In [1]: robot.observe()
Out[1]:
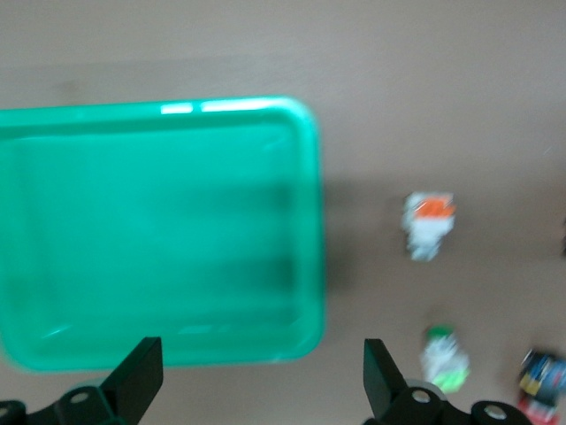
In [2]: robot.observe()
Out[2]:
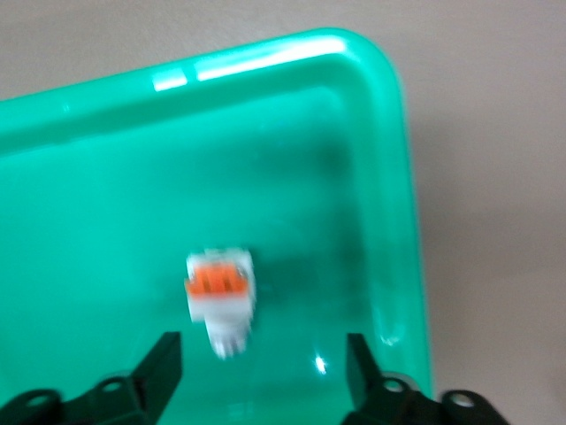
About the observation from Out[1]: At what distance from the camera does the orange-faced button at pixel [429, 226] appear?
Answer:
34.3 centimeters.
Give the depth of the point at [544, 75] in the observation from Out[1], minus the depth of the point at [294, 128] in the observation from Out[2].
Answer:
12.4 centimeters.
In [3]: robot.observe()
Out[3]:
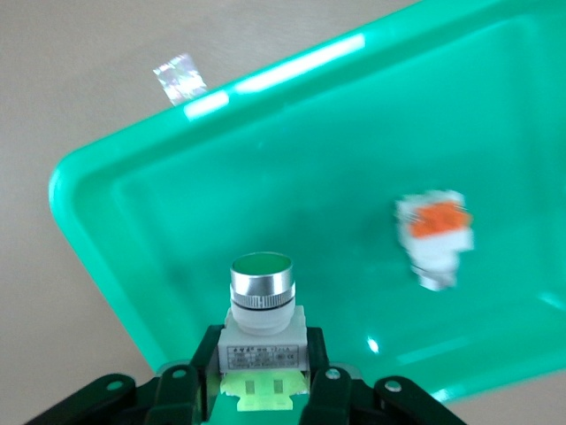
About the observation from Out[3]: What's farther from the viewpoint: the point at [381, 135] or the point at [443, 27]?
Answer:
The point at [381, 135].
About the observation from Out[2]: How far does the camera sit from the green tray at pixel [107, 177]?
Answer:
21.0 centimeters.
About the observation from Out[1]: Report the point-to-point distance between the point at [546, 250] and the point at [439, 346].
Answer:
15.7 centimeters.
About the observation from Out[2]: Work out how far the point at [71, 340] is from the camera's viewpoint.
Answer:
25.0 centimeters.
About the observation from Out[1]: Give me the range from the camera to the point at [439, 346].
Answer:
38.2 centimeters.
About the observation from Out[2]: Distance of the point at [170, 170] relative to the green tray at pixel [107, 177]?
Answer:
4.0 centimeters.
